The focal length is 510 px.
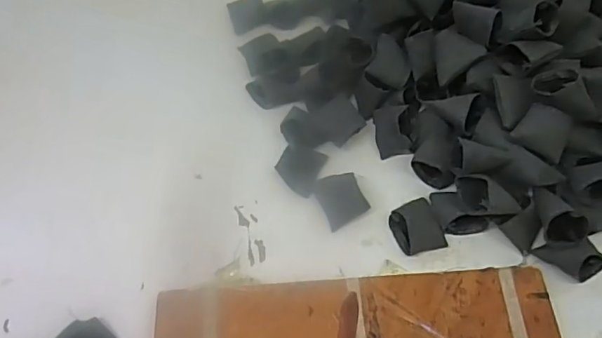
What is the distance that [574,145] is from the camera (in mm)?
388

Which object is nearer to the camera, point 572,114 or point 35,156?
point 572,114

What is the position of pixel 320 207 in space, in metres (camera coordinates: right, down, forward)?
(0.015, 0.030, 0.408)

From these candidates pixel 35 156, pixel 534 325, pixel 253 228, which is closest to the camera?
pixel 534 325

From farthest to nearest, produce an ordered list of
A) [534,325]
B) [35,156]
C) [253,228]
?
[35,156] → [253,228] → [534,325]

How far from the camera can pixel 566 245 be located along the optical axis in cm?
36.1

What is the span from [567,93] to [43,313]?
40.6 centimetres

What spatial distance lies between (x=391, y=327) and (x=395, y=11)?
10.19 inches

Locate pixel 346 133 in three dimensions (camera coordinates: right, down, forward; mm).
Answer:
(38, -30, 432)

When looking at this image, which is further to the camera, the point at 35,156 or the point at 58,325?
the point at 35,156

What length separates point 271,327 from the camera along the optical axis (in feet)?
1.153

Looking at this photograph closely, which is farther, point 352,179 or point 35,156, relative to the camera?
point 35,156

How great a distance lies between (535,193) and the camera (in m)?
0.369

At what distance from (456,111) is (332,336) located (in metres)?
0.193

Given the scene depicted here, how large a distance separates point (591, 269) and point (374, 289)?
6.21 inches

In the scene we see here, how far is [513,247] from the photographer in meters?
0.381

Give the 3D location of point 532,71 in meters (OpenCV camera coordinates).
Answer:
(0.175, -0.074, 0.388)

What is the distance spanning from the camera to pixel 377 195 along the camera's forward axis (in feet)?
1.342

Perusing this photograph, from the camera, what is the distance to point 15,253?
39.9cm

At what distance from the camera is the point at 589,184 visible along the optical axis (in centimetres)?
36.5

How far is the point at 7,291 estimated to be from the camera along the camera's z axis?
382mm

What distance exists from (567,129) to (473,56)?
0.292 feet

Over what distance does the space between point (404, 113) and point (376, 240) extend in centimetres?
10.4
